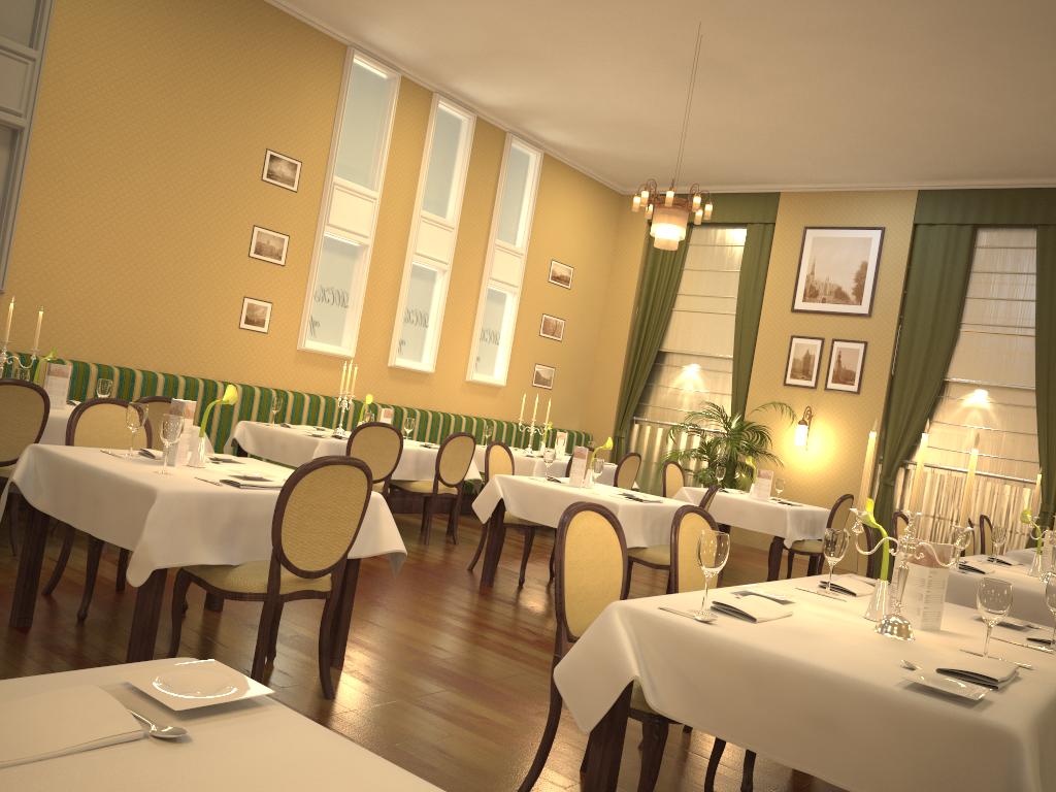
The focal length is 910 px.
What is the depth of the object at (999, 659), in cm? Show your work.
Endpoints: (961, 649), (1032, 667)
True span: about 20.7 cm
Span in the image = sqrt((1032 - 961)^2 + (667 - 649)^2) = 73 px
Depth = focal length * true span / span in the image = 910 * 20.7 / 73 = 258.0 cm
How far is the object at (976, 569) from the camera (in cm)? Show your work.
Endpoints: (958, 564), (993, 572)
True span: about 20.1 cm
Span in the image = sqrt((993 - 958)^2 + (572 - 564)^2) = 36 px
Depth = focal length * true span / span in the image = 910 * 20.1 / 36 = 508.1 cm
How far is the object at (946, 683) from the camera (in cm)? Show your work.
Endpoints: (910, 672), (984, 696)
True span: about 17.4 cm
Span in the image = sqrt((984 - 910)^2 + (696 - 672)^2) = 78 px
Depth = focal length * true span / span in the image = 910 * 17.4 / 78 = 203.0 cm
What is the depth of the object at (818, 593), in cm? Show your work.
Endpoints: (796, 587), (845, 600)
True span: about 17.8 cm
Span in the image = sqrt((845 - 796)^2 + (600 - 587)^2) = 51 px
Depth = focal length * true span / span in the image = 910 * 17.8 / 51 = 317.6 cm
